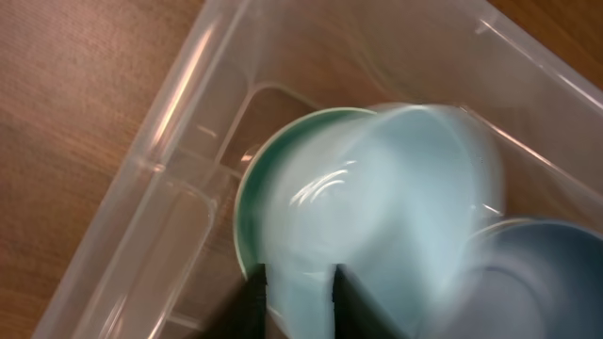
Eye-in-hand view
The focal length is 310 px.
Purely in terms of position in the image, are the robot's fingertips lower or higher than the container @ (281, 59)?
lower
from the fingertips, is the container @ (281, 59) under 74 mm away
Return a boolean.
false
